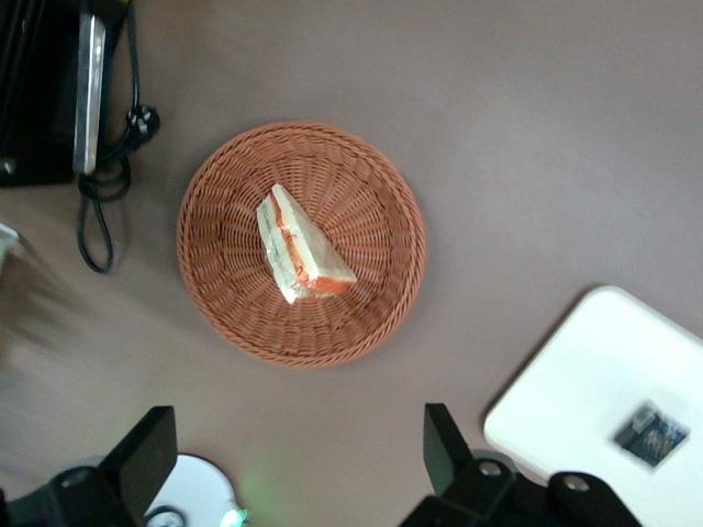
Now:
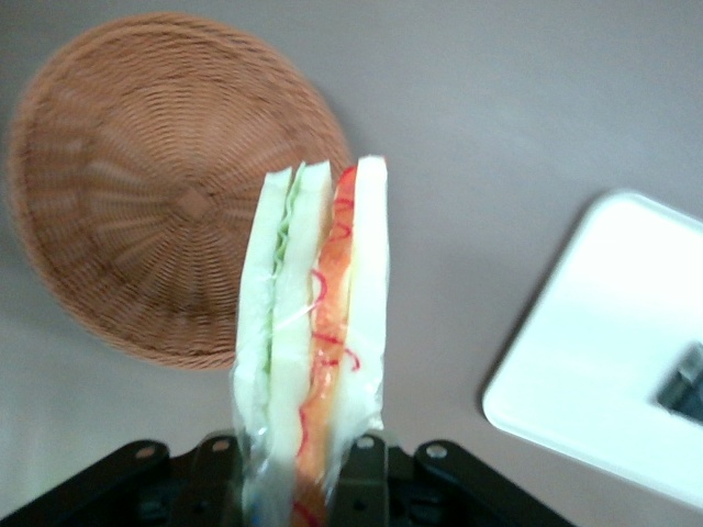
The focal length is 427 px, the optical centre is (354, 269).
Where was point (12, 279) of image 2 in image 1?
[149, 275]
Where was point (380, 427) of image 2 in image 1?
moved
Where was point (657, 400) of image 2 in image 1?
[614, 439]
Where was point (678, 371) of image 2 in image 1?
[632, 420]
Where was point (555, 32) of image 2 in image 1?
[580, 172]
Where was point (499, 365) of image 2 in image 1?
[501, 396]
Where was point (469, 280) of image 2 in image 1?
[490, 331]
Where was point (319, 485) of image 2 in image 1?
moved
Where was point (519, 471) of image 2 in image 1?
hidden
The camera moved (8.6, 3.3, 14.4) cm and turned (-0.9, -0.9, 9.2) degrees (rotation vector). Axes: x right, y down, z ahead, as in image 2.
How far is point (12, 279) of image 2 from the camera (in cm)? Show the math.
In image 1: (149, 275)
Lens distortion: small
With the camera's turn undone = (149, 275) rotated by (0.9, 0.9, -9.2) degrees = (160, 300)
Parallax in x = 160 − 12 = 148 px
Pixels from centre = 160 − 354 = -194 px
Depth = (focal length × move right − pixels from centre × move ahead) ÷ parallax = (427 × 8.6 − (-194) × 14.4) ÷ 148 = (3672.2 − (-2793.6)) ÷ 148 = 6465.8 ÷ 148 = 43.7 cm
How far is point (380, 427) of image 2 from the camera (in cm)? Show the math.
In image 1: it moved, so can't triangulate
Depth by eye ≈ 12.2 cm
